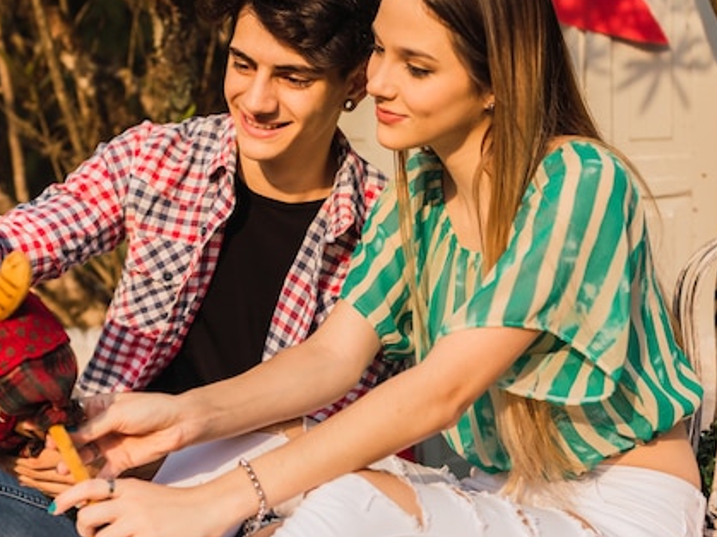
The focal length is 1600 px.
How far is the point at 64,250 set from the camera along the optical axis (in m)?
2.74

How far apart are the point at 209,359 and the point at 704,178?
93.2 inches

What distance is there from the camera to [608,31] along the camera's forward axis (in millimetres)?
4618

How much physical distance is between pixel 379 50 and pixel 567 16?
2261 mm

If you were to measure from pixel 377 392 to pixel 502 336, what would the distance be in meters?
0.19

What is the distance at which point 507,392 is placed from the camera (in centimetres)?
240

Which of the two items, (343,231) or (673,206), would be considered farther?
(673,206)

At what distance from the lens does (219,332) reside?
2.91 meters

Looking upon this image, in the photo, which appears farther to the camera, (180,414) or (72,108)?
(72,108)

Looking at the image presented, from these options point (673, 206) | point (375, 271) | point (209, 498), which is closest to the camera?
point (209, 498)

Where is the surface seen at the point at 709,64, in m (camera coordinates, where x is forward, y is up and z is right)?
(4.79, 0.61, 1.04)

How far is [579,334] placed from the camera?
230 centimetres

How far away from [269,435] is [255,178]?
0.53 meters

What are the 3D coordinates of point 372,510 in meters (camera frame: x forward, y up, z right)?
(2.15, -0.32, 0.02)

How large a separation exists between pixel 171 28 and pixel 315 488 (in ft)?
9.31

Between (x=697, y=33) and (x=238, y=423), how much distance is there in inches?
107

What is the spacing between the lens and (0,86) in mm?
5370

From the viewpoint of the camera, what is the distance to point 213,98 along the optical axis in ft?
16.5

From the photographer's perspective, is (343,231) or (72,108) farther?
(72,108)

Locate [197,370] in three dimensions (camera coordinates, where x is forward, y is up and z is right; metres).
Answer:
(2.90, -0.19, -0.29)

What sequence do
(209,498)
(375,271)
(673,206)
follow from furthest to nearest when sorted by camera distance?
(673,206)
(375,271)
(209,498)

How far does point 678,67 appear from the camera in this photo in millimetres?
4761

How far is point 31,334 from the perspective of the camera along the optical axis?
213 cm
